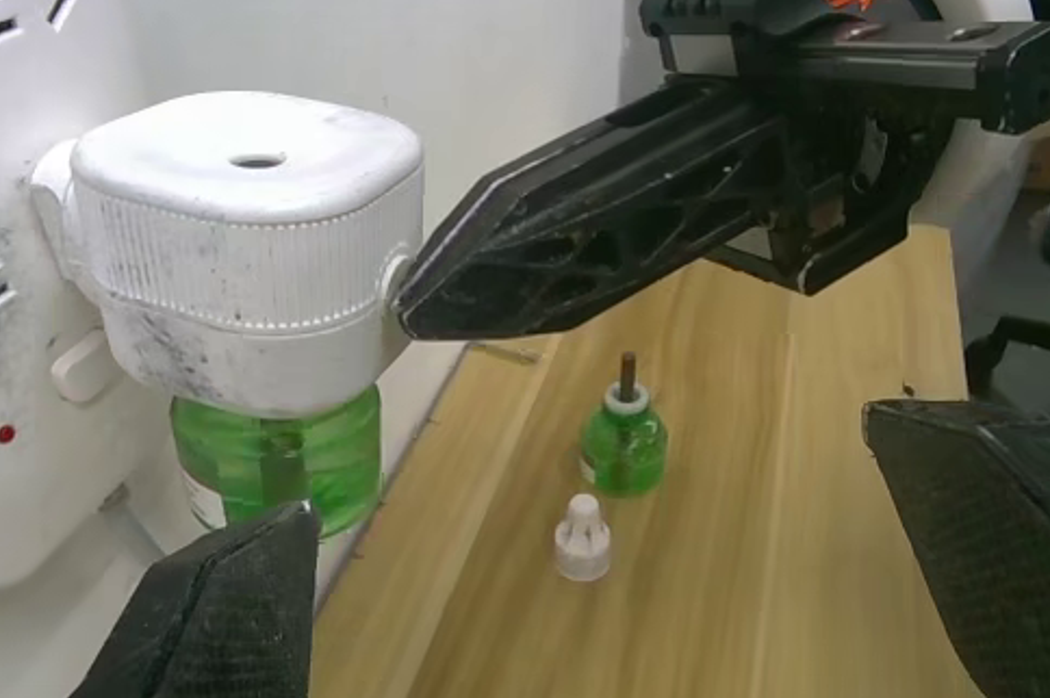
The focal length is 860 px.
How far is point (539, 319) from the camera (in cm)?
14.3
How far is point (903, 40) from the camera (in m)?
0.14
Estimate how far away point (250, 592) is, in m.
0.09
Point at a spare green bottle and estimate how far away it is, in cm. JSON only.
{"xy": [623, 441], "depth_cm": 41.3}
